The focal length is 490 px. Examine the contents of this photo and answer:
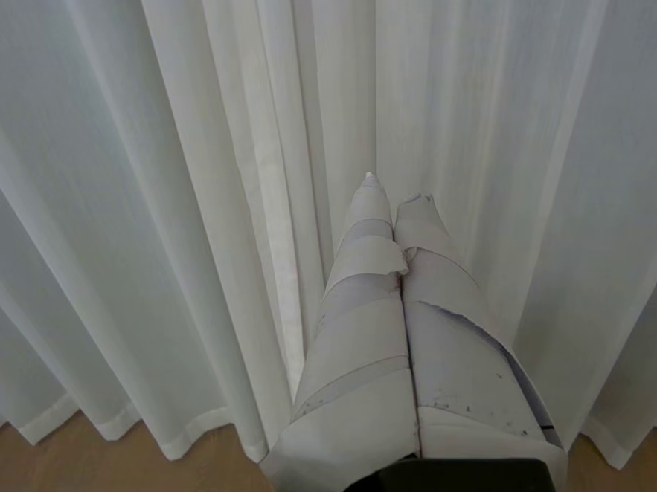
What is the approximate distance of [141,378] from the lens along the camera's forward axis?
1040 mm

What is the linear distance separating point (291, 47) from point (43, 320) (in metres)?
0.741

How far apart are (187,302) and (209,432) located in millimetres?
504

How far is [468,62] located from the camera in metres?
0.581

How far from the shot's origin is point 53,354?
1.029 m

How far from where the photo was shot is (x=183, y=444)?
1.223 meters

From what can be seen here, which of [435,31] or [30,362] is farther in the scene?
[30,362]

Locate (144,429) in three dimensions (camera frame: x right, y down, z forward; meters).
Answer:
(-0.487, 0.489, 1.307)

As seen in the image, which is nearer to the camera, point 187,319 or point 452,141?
point 452,141

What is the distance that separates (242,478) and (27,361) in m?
0.566

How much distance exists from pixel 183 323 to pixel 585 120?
792 millimetres

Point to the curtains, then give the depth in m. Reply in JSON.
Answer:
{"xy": [97, 199], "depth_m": 0.771}

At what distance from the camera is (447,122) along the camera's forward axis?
0.631 meters

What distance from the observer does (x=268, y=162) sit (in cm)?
66.9

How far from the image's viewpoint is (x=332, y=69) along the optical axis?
597 millimetres

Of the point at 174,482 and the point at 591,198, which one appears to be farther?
the point at 174,482

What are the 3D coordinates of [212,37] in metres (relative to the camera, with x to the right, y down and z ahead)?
(-0.131, -0.239, 0.563)

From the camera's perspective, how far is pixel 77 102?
0.671 meters
